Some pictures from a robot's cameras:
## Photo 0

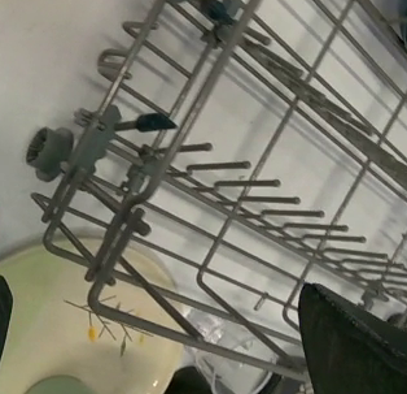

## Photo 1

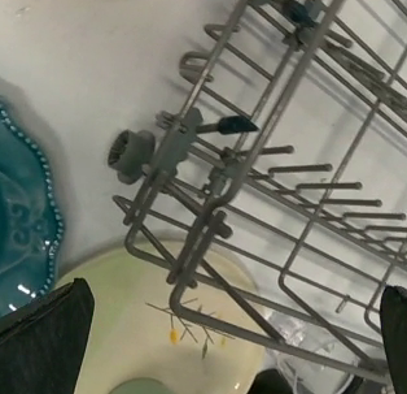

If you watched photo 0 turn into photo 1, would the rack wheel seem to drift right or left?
right
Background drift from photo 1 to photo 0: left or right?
left
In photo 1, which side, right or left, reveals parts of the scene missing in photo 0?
left
